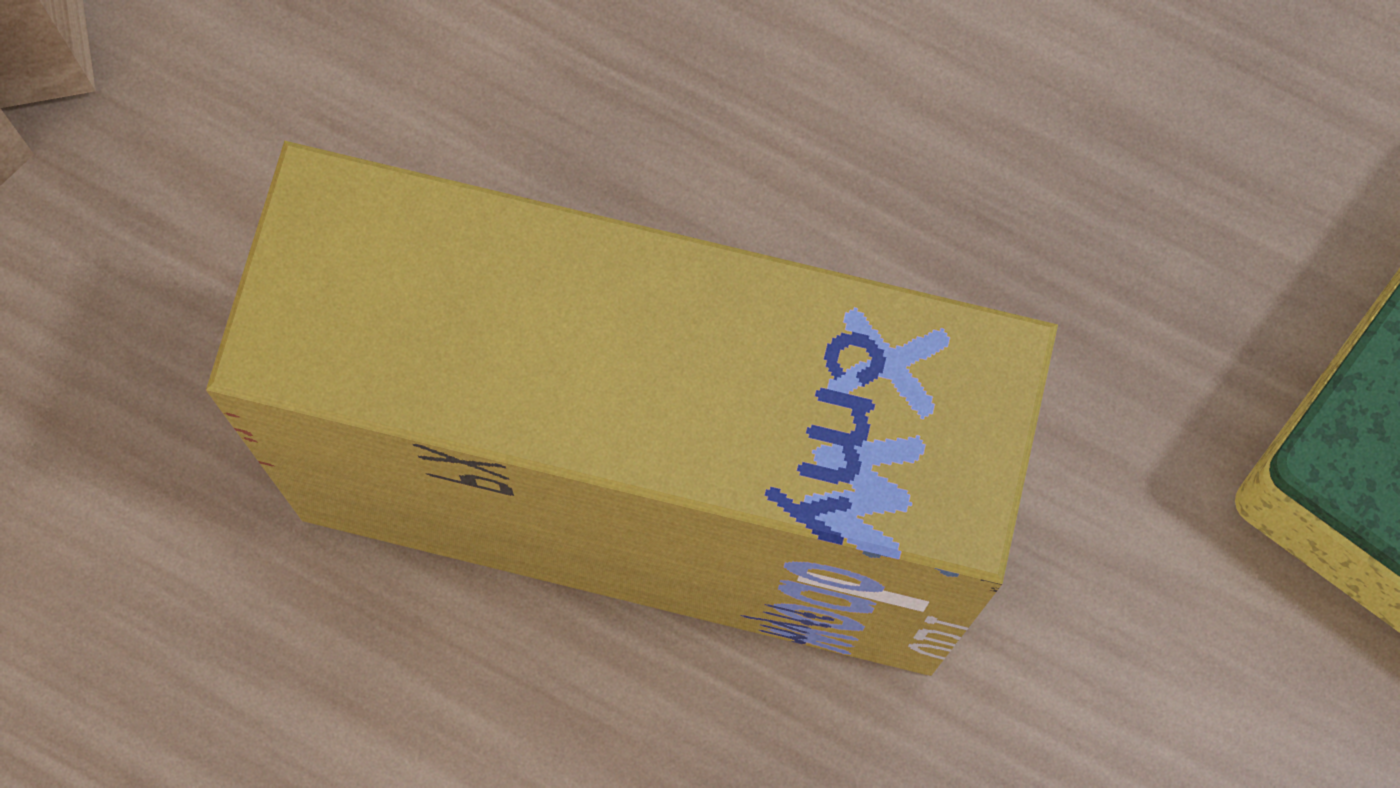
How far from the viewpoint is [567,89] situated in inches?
13.16

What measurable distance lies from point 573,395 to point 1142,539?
4.07 inches

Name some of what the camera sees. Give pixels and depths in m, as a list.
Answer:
- box (631, 408): 0.249 m

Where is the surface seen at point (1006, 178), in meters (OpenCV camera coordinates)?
(0.044, -0.031, 0.332)

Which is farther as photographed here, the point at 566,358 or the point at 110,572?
the point at 110,572

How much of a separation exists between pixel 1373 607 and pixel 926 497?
9.5 cm

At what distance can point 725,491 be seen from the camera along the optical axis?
0.247 meters

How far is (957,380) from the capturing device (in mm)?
251

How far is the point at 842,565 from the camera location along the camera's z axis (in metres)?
0.256

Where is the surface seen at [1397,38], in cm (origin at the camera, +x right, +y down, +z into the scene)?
(10.3, -5.2, 33.8)

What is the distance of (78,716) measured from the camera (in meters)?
0.309

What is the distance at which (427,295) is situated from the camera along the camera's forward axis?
252 mm

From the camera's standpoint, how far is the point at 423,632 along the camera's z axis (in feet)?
1.027

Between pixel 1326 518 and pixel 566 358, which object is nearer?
pixel 566 358

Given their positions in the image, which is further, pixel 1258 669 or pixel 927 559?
pixel 1258 669

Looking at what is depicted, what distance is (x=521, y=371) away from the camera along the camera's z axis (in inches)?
9.85

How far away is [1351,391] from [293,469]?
0.136m

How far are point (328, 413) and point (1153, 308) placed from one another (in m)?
0.131
